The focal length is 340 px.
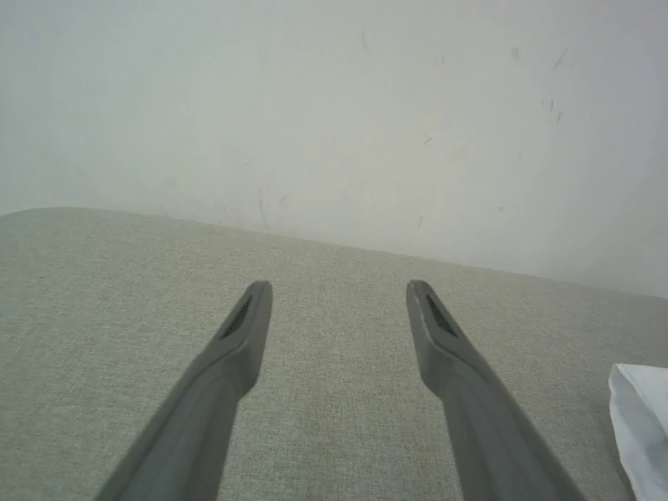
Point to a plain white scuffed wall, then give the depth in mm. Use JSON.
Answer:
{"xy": [324, 105], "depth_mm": 469}

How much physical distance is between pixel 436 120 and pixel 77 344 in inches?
18.47

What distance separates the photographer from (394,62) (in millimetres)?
433

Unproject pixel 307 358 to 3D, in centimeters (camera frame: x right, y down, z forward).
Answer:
(-1.9, 7.5, 24.2)

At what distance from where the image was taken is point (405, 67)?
0.43 meters

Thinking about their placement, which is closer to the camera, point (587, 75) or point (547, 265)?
point (587, 75)

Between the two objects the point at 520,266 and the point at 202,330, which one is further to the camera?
the point at 520,266

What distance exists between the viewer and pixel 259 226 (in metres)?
0.58

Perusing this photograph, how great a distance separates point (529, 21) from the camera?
397 mm

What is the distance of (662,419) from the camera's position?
20.2cm

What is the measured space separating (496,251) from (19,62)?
2.526ft

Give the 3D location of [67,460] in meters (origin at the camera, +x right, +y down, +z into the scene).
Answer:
(-0.130, 0.103, 0.168)

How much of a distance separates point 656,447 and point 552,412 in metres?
0.07

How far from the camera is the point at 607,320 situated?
0.33m

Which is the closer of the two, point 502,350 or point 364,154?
point 502,350

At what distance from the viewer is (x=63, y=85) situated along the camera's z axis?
1.519 feet

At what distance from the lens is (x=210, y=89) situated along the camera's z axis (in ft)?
1.52

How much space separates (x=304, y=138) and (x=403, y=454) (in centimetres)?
42.3
